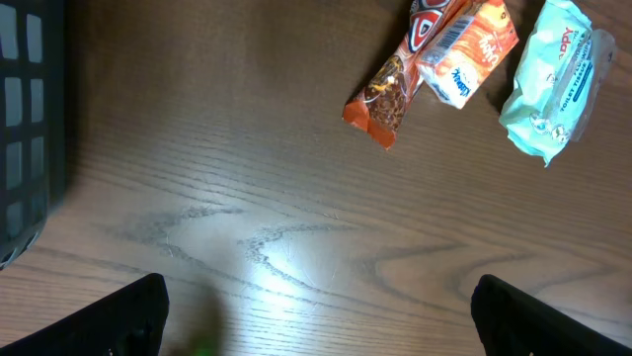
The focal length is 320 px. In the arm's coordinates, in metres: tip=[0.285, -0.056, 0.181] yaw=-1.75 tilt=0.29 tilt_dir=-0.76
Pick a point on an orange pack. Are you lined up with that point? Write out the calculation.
Orange pack: pixel (466, 50)
Spot straight below the gripper: (282, 169)
Offset right in the picture ≈ 0.133 m
Offset up in the picture ≈ 0.095 m
Picture right, in the arm's axes = (cos(yaw), sin(yaw)) = (cos(-1.75), sin(-1.75)) = (-0.178, -0.984)
Picture up, in the arm's axes = (-sin(yaw), cos(yaw)) = (0.984, -0.178)
Move = offset right × picture right + offset up × picture up = 0.133 × (-0.178, -0.984) + 0.095 × (0.984, -0.178) = (0.070, -0.148) m
Goal = tip + move = (0.285, -0.056) + (0.070, -0.148) = (0.355, -0.204) m
Length of the move = √(0.070² + (-0.148)²) = 0.164 m
Lined up (within 0.02 m)? 0.164 ≥ 0.02, so no
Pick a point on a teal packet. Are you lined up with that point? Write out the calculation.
Teal packet: pixel (569, 50)
Spot straight below the gripper: (282, 169)
Offset right in the picture ≈ 0.226 m
Offset up in the picture ≈ 0.100 m
Picture right, in the arm's axes = (cos(yaw), sin(yaw)) = (cos(-1.75), sin(-1.75)) = (-0.178, -0.984)
Picture up, in the arm's axes = (-sin(yaw), cos(yaw)) = (0.984, -0.178)
Move = offset right × picture right + offset up × picture up = 0.226 × (-0.178, -0.984) + 0.100 × (0.984, -0.178) = (0.058, -0.240) m
Goal = tip + move = (0.285, -0.056) + (0.058, -0.240) = (0.343, -0.296) m
Length of the move = √(0.058² + (-0.240)²) = 0.247 m
Lined up (within 0.02 m)? 0.247 ≥ 0.02, so no
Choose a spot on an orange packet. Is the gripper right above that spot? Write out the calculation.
Orange packet: pixel (373, 112)
Spot straight below the gripper: (282, 169)
Offset right in the picture ≈ 0.071 m
Offset up in the picture ≈ 0.050 m
Picture right, in the arm's axes = (cos(yaw), sin(yaw)) = (cos(-1.75), sin(-1.75)) = (-0.178, -0.984)
Picture up, in the arm's axes = (-sin(yaw), cos(yaw)) = (0.984, -0.178)
Move = offset right × picture right + offset up × picture up = 0.071 × (-0.178, -0.984) + 0.050 × (0.984, -0.178) = (0.037, -0.079) m
Goal = tip + move = (0.285, -0.056) + (0.037, -0.079) = (0.322, -0.135) m
Length of the move = √(0.037² + (-0.079)²) = 0.087 m
Lined up (within 0.02 m)? 0.087 ≥ 0.02, so no
